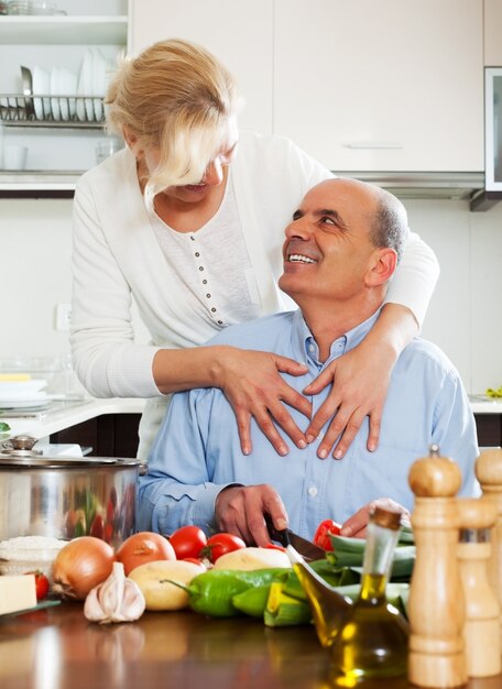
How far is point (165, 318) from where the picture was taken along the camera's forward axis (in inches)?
83.0

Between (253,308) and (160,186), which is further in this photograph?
(253,308)

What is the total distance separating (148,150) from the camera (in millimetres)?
1759

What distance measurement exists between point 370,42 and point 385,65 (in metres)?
0.09

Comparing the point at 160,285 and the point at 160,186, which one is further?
the point at 160,285

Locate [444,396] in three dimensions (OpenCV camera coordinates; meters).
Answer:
(0.34, 0.09, 1.80)

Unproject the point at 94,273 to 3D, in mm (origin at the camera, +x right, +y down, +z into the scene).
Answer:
(-313, -142, 2029)

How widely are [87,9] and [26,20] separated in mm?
323

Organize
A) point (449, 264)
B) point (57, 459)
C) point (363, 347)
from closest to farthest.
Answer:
point (57, 459) < point (363, 347) < point (449, 264)

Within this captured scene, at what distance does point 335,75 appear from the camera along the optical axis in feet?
11.4

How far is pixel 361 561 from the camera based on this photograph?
3.11 feet

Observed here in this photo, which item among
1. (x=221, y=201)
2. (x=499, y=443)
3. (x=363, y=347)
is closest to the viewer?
(x=363, y=347)

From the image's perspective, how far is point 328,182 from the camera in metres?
1.88

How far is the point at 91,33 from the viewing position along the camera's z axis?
3732 millimetres

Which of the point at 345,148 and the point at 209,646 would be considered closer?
the point at 209,646

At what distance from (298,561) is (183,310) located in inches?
49.7

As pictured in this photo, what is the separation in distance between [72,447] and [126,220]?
0.68 m

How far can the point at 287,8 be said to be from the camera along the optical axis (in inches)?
137

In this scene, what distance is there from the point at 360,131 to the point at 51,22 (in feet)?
3.89

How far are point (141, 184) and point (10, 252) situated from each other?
6.52 ft

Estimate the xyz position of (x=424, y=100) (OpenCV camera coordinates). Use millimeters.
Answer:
(594, -835, 3484)

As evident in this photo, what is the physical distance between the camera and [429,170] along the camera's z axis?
348 cm

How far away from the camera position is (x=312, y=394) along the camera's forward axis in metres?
1.72
